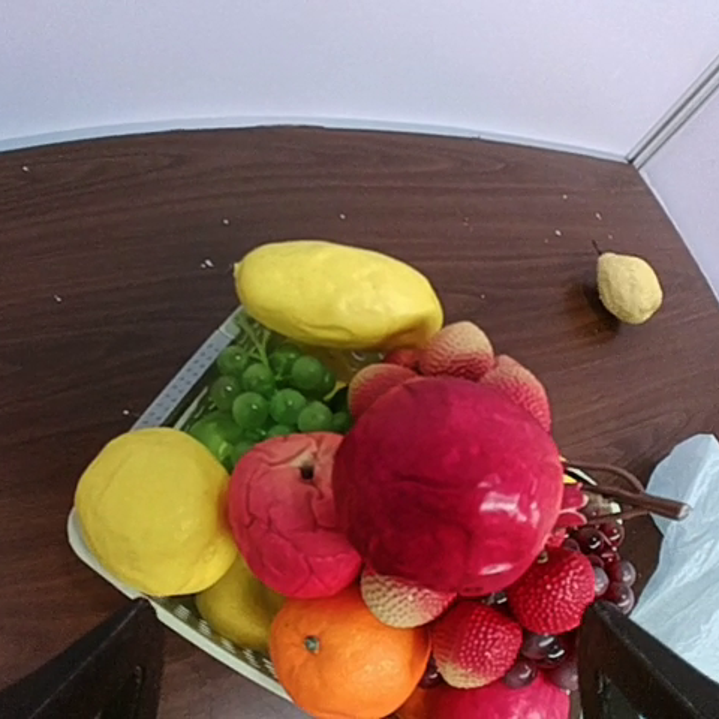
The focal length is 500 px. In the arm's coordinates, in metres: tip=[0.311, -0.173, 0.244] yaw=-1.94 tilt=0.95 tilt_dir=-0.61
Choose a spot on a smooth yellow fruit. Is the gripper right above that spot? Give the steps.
Smooth yellow fruit: at (150, 498)
Where the gripper would land: (276, 623)
Error right in the picture ≈ -0.057 m
Error up in the picture ≈ 0.045 m
Picture right, in the arm's axes = (cos(yaw), sin(yaw)) = (cos(-1.94), sin(-1.94)) = (-0.361, -0.933)
Picture up, in the arm's axes = (-sin(yaw), cos(yaw)) = (0.933, -0.361)
Move = error right × picture right + error up × picture up = -0.057 × (-0.361, -0.933) + 0.045 × (0.933, -0.361) = (0.063, 0.037) m
New position = tip + move = (0.311, -0.173) + (0.063, 0.037) = (0.374, -0.136) m
Distance to move = √(0.063² + 0.037²) = 0.073 m
Lined up (within 0.02 m)? 0.073 ≥ 0.02, so no
